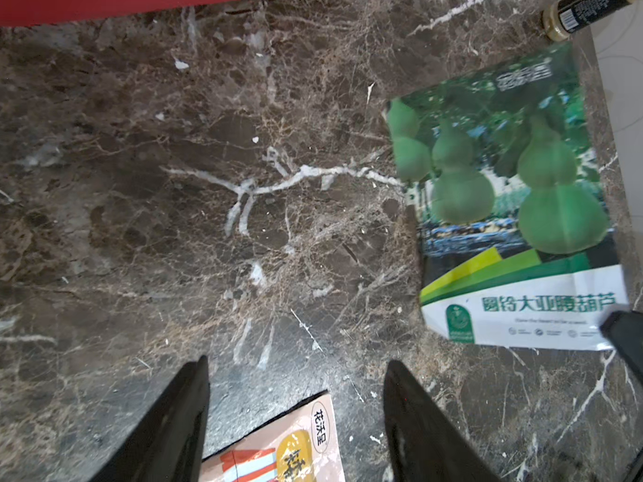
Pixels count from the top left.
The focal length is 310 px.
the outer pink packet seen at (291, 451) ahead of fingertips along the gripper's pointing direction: 1.6 in
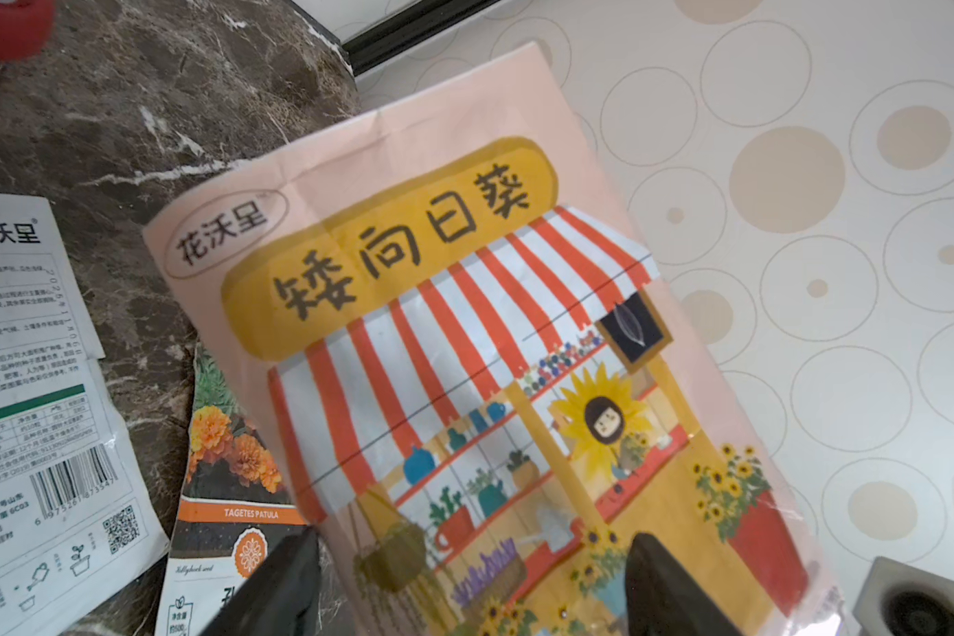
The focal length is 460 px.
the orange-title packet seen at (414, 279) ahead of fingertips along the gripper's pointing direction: 1.2 in
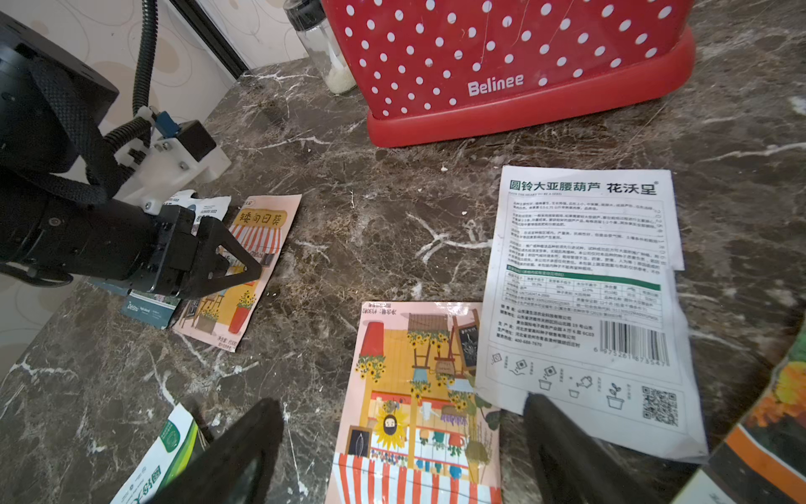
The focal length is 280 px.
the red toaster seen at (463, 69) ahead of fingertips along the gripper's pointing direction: 7.8 in
